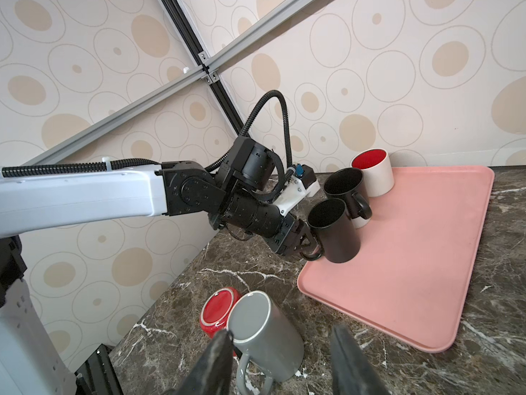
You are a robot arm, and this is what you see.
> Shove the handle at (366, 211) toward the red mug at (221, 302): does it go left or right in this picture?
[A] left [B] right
A
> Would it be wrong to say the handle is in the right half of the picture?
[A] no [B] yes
A
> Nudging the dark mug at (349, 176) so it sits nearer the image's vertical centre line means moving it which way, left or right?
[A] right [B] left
B
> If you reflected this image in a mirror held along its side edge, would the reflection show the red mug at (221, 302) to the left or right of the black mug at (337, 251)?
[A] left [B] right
B
